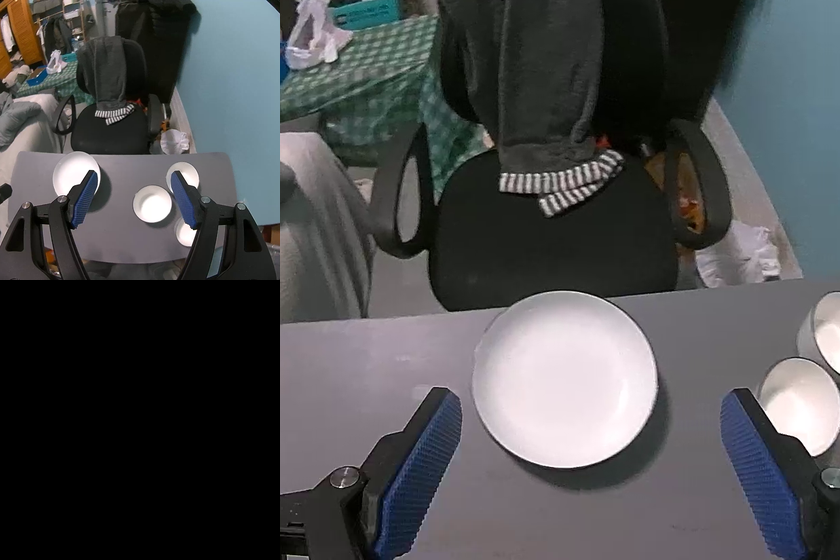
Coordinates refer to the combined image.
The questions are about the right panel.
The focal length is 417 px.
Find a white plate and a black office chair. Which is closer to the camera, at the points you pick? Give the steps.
White plate: at (565, 378), depth ≈ 41.6 cm
Black office chair: at (546, 252), depth ≈ 75.6 cm
Compare the depths: 41.6 < 75.6
Answer: white plate
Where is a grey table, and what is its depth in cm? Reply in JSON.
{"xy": [537, 536], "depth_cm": 34.6}
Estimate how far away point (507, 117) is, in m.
0.782
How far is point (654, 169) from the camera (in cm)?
105.5
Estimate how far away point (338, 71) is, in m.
1.148
